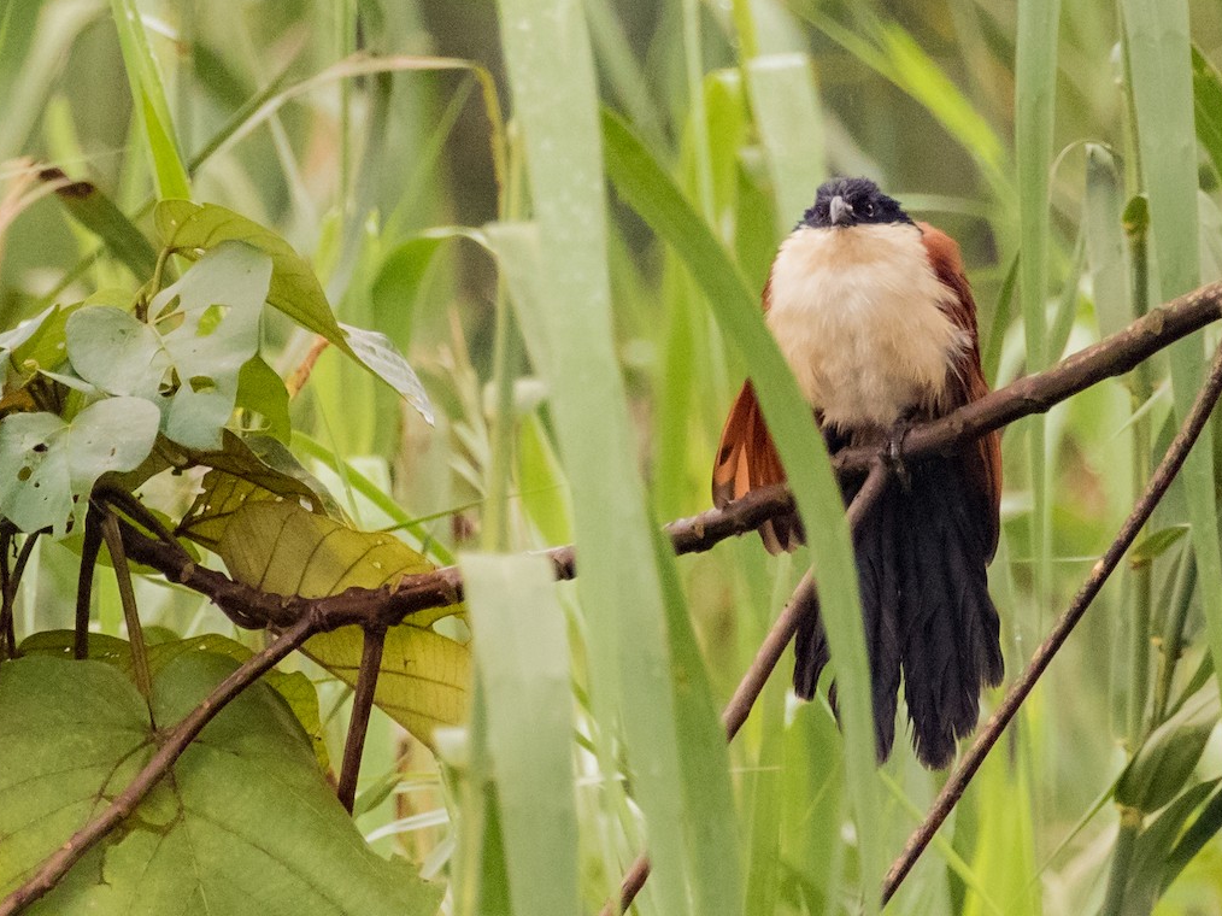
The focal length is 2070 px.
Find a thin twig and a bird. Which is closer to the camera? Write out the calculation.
Thin twig: at (1076, 605), depth ≈ 87.4 cm
Bird: at (869, 392), depth ≈ 120.6 cm
Compare the depths: 87.4 < 120.6
Closer: thin twig
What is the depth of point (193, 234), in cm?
89.1
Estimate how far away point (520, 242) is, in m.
0.750
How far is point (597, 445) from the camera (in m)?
0.725
